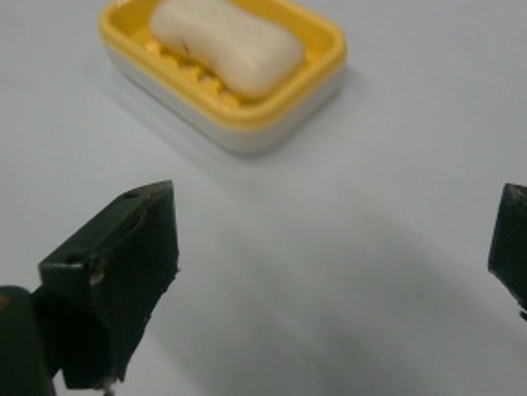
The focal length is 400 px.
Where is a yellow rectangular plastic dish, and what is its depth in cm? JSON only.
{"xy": [246, 124], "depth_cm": 19.3}
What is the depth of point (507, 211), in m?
0.086
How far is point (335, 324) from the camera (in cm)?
17.5
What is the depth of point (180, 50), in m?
0.230
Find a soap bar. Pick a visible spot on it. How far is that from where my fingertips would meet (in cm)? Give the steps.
Where the fingertips would meet: at (325, 210), depth ≈ 11.2 cm
Soap bar: at (202, 26), depth ≈ 21.8 cm
Forward = object depth - fingertip depth = 21.8 - 11.2 = 10.6 cm
Right of the fingertips ≈ -5.8 cm
Down from the fingertips ≈ -9.3 cm
Straight-line distance = √(forward² + right² + down²) = √(10.6² + (-5.8)² + (-9.3)²) = 15.2 cm
